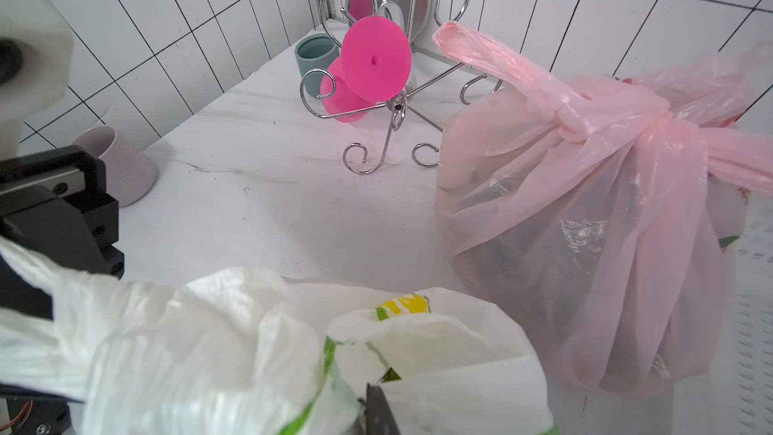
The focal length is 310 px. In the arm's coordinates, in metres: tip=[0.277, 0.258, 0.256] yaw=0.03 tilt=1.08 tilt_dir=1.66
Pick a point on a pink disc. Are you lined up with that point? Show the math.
Pink disc: at (375, 50)
Where the gripper would land if lowered vertically: (349, 406)
Offset right in the picture ≈ 0.020 m
Offset up in the picture ≈ 0.316 m
Picture right, in the arm's axes = (cos(yaw), sin(yaw)) = (cos(0.03), sin(0.03)) = (1.000, 0.030)
Picture up, in the arm's axes = (-sin(yaw), cos(yaw)) = (-0.030, 1.000)
Move = offset right × picture right + offset up × picture up = 0.020 × (1.000, 0.030) + 0.316 × (-0.030, 1.000) = (0.011, 0.317) m
Target = tip + move = (0.277, 0.258) + (0.011, 0.317) = (0.288, 0.575) m
Distance to move = √(0.011² + 0.317²) = 0.317 m
Lined up (within 0.02 m)? 0.317 ≥ 0.02, so no
